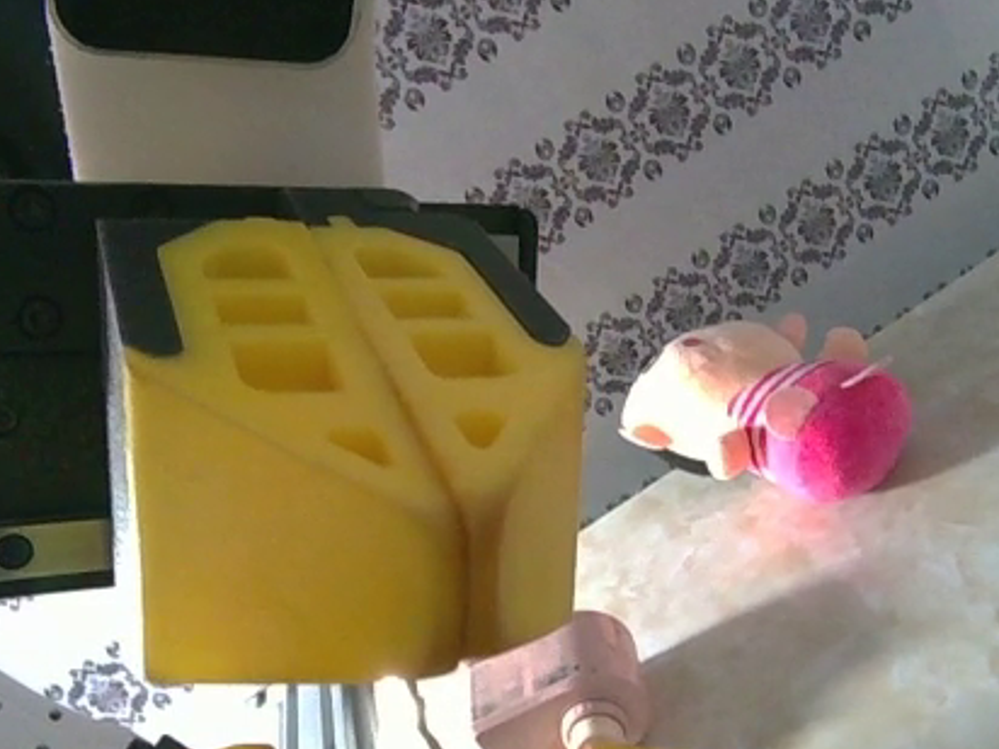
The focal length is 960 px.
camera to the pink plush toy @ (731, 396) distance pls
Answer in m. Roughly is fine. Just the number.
0.57

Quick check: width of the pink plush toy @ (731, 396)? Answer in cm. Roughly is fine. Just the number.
16

